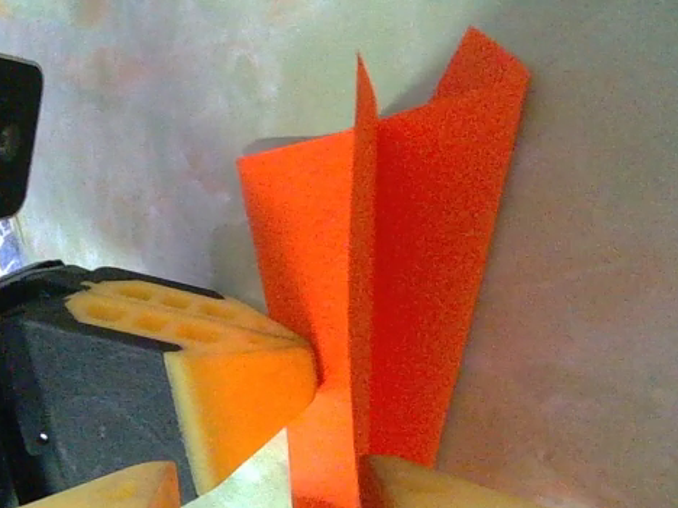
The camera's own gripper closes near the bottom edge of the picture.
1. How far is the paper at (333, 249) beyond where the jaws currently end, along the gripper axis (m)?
Looks like 0.047 m.
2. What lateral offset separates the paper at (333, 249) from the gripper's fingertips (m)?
About 0.015 m to the right, I think.
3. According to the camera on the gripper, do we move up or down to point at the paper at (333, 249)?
Up, toward the paper at (333, 249).
